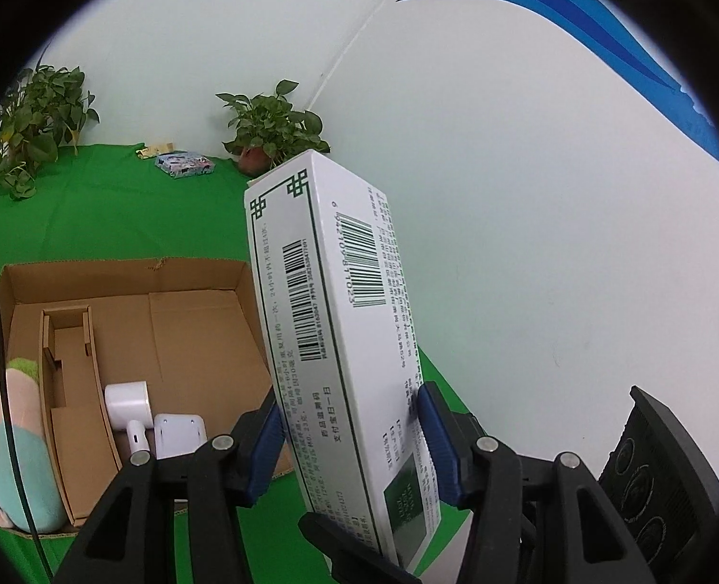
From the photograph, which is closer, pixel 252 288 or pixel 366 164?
pixel 252 288

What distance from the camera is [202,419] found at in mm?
296

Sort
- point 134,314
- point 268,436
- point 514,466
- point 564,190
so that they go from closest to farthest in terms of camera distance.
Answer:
point 514,466 → point 268,436 → point 134,314 → point 564,190

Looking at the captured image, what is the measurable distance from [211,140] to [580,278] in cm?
130.4

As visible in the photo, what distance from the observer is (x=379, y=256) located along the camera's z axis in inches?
4.74

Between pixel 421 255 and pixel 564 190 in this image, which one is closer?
pixel 564 190

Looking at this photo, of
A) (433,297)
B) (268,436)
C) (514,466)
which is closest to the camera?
(514,466)

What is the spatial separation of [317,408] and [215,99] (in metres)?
1.206

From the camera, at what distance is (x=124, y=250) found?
1.469ft

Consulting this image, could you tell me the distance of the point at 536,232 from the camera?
0.555 m

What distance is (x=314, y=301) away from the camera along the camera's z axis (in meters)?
0.093

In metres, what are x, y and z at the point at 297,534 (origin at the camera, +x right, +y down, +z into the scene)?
(-0.078, 0.305, 0.270)

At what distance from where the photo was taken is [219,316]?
45.9 cm

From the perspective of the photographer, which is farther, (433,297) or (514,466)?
(433,297)

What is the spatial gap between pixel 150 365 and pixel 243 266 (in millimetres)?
241

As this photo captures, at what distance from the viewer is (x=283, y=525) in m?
0.271

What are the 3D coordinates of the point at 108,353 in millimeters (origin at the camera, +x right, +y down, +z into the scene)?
(-351, 80, 291)

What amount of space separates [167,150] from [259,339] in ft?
2.914

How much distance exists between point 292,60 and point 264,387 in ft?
3.868

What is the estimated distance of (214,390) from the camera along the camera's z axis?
0.360 meters

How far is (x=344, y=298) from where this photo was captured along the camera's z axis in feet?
0.309

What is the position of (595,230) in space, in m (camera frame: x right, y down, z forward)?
(0.499, -0.138, 0.459)

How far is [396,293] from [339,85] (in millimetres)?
1167
